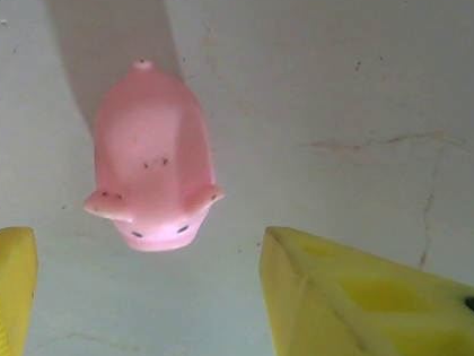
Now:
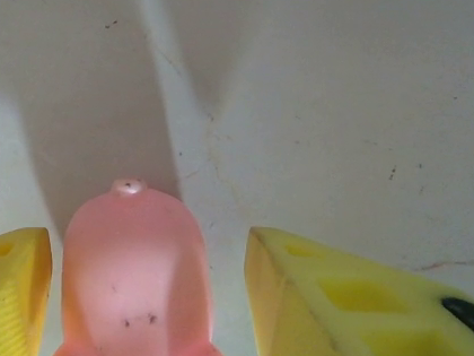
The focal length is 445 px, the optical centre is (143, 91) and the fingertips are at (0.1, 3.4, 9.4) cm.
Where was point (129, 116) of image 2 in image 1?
[141, 31]
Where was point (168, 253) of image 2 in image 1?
[176, 112]
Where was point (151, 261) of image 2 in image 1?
[163, 118]
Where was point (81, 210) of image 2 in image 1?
[106, 94]
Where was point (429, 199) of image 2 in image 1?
[390, 84]
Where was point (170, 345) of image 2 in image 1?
[180, 181]
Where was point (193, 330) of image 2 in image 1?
[197, 172]
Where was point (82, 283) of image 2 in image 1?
[111, 138]
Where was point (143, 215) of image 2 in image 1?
[156, 85]
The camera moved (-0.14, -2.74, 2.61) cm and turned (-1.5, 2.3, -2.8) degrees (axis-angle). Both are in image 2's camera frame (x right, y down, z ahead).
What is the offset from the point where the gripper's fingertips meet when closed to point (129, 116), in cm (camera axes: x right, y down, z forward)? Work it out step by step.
Match in image 1: (141, 31)
Lens distortion: small
With the camera's turn undone = (141, 31) rotated by (1.5, -2.3, 2.8) degrees = (126, 19)
Disparity in y = 19 − 116 = -97 px
Pixels from centre = 19 − 91 = -72 px
Depth = (focal length × move down − pixels from centre × move ahead) / disparity = (445 × (-2.74) − (-72) × 2.61) / (-97) = (-1219.3 − (-187.92)) / (-97) = -1031.38 / (-97) = 10.6 cm
Right of the camera = (x − centre x) × depth / focal length = (129 − 143) × 10.6 / 445 = -0.3 cm
Down from the camera = (y − centre y) × depth / focal length = (116 − 91) × 10.6 / 445 = 0.6 cm
Offset = (right, down, depth) − fingertips = (-0.3, 0.6, 10.6) − (0.1, 3.4, 9.4) = (-0.4, -2.8, 1.2) cm
Between the fingers? no
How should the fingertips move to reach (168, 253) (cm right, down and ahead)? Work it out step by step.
Match in image 1: (176, 112)
Lens distortion: small
With the camera's turn undone = (176, 112) rotated by (1.5, -2.3, 2.8) degrees = (157, 101)
Disparity in y = 101 − 253 = -152 px
Pixels from centre = 101 − 91 = 10 px
Depth = (focal length × move down − pixels from centre × move ahead) / disparity = (445 × (-2.74) − 10 × 2.61) / (-152) = (-1219.3 − 26.1) / (-152) = -1245.4 / (-152) = 8.2 cm
Right of the camera = (x − centre x) × depth / focal length = (168 − 143) × 8.2 / 445 = 0.5 cm
Down from the camera = (y − centre y) × depth / focal length = (253 − 91) × 8.2 / 445 = 3.0 cm
Offset = (right, down, depth) − fingertips = (0.5, 3.0, 8.2) − (0.1, 3.4, 9.4) = (0.4, -0.4, -1.2) cm
Between the fingers? yes
